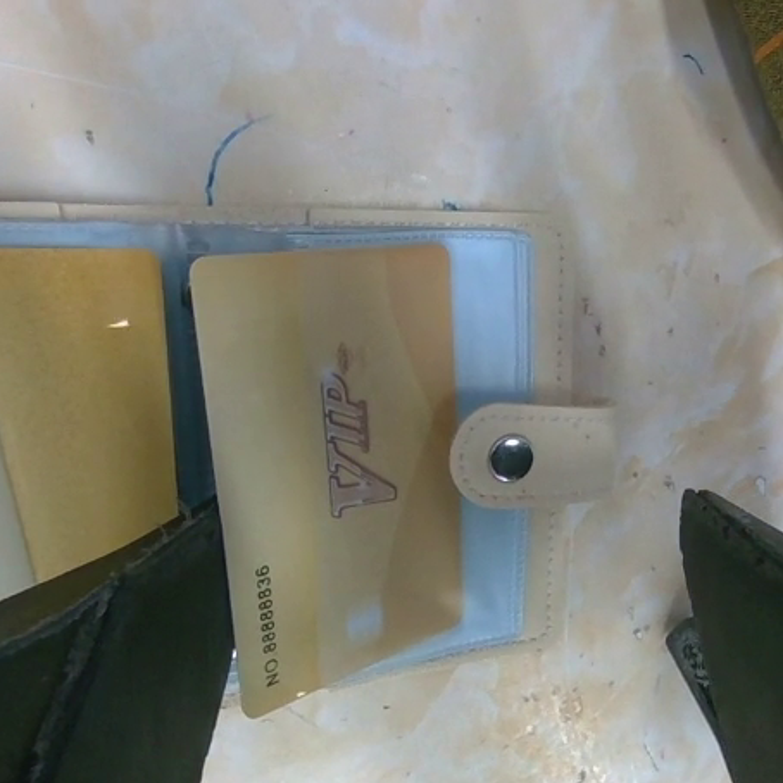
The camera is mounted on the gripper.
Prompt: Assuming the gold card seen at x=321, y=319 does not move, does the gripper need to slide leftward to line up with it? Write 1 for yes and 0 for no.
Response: 1

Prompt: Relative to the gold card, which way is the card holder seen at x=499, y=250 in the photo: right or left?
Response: right

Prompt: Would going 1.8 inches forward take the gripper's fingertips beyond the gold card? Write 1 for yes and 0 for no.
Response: 1

